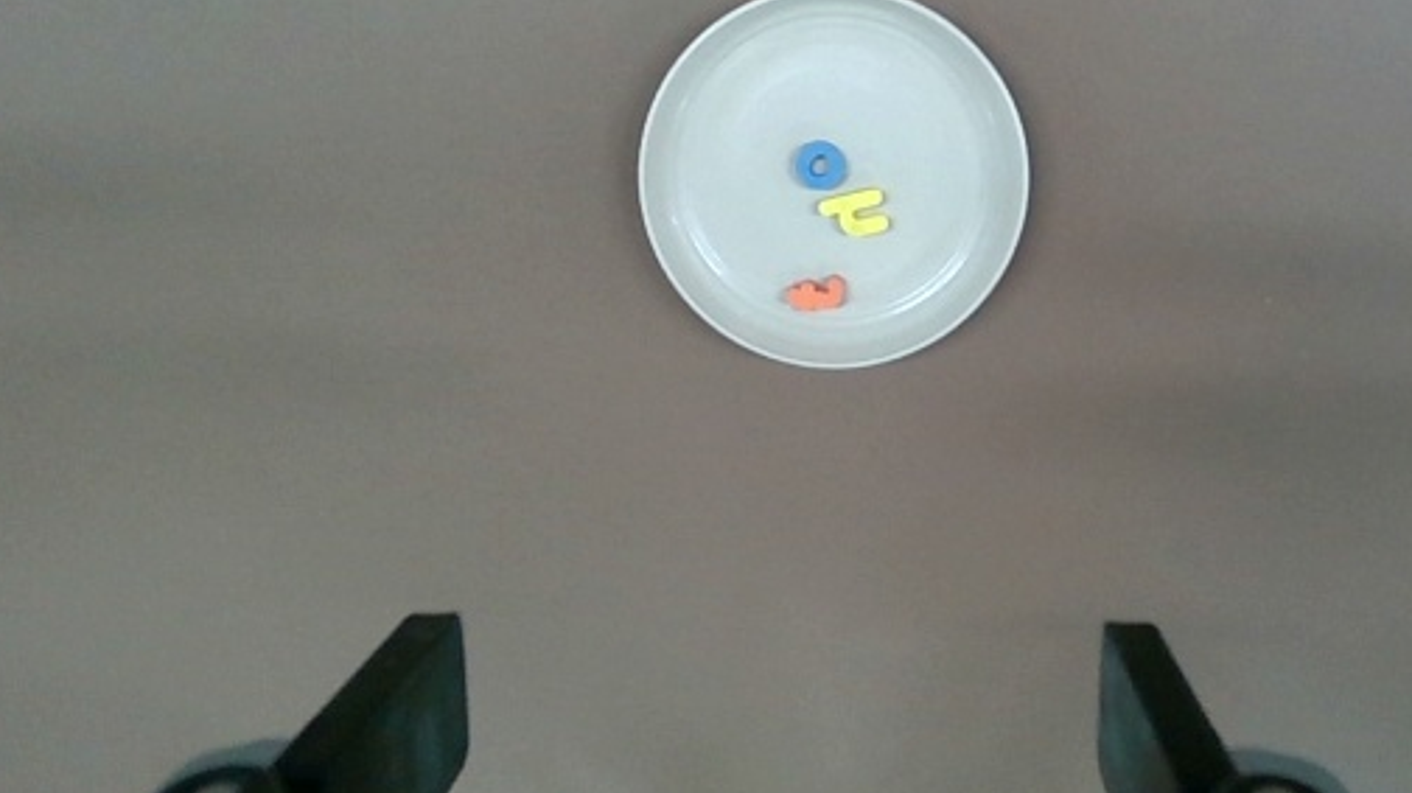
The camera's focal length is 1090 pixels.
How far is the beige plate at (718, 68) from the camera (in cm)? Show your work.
Real span ≈ 20.2 cm
Opposite edges: (637, 176), (1029, 176)
Span in the image = 1029 - 637 = 392 px
Distance = focal length * real span / span in the image = 1090 * 20.2 / 392 = 56.2 cm
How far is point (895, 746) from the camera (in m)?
0.660
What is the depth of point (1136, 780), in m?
0.128
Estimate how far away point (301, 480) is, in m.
0.625
